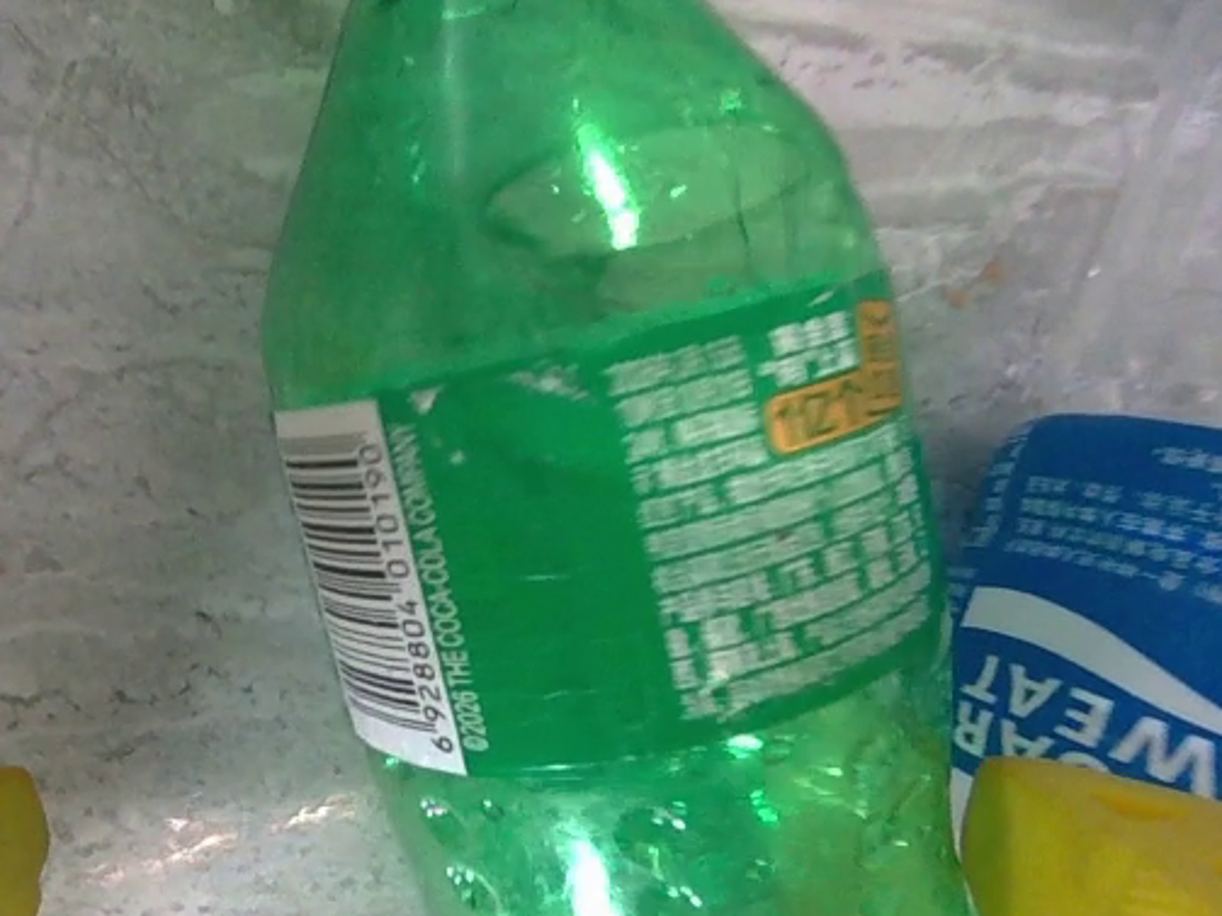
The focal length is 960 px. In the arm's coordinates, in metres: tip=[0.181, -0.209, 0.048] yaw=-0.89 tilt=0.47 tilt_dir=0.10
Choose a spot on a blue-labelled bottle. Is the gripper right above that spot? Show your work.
Blue-labelled bottle: pixel (1106, 603)
Spot straight below the gripper: (431, 711)
Error right in the image ≈ 0.069 m
Error up in the image ≈ 0.019 m
Image right, in the arm's axes = (cos(yaw), sin(yaw)) = (cos(-0.89), sin(-0.89)) = (0.629, -0.777)
Image up, in the arm's axes = (-sin(yaw), cos(yaw)) = (0.777, 0.629)
Move = error right × image right + error up × image up = 0.069 × (0.629, -0.777) + 0.019 × (0.777, 0.629) = (0.058, -0.042) m
Target = tip + move = (0.181, -0.209) + (0.058, -0.042) = (0.239, -0.251) m
Distance to move = √(0.058² + (-0.042)²) = 0.072 m
Lined up (within 0.02 m)? 0.072 ≥ 0.02, so no
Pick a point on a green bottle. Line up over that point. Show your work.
Green bottle: pixel (596, 506)
Spot straight below the gripper: (431, 711)
Error right in the image ≈ 0.002 m
Error up in the image ≈ 0.033 m
Image right, in the arm's axes = (cos(yaw), sin(yaw)) = (cos(-0.89), sin(-0.89)) = (0.629, -0.777)
Image up, in the arm's axes = (-sin(yaw), cos(yaw)) = (0.777, 0.629)
Move = error right × image right + error up × image up = 0.002 × (0.629, -0.777) + 0.033 × (0.777, 0.629) = (0.027, 0.019) m
Target = tip + move = (0.181, -0.209) + (0.027, 0.019) = (0.208, -0.190) m
Distance to move = √(0.027² + 0.019²) = 0.033 m
Lined up before moving (within 0.02 m)? 0.033 ≥ 0.02, so no
